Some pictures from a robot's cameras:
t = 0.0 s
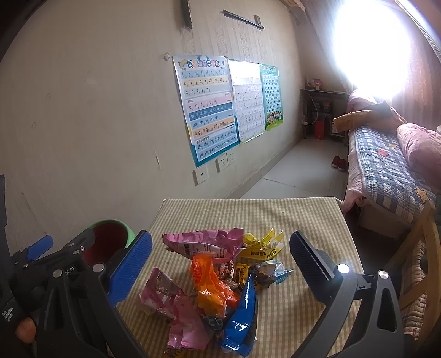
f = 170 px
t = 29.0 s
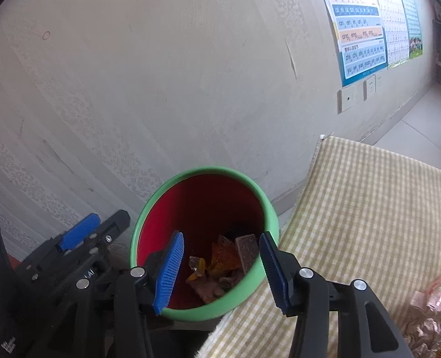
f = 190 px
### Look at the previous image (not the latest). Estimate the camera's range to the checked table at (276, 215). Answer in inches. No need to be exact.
17 in

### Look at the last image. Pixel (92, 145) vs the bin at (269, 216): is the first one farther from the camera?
yes

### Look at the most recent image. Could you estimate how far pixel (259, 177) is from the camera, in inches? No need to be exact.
23 in

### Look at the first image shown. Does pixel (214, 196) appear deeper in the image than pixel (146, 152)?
yes

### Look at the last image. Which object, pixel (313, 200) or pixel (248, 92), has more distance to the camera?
pixel (248, 92)

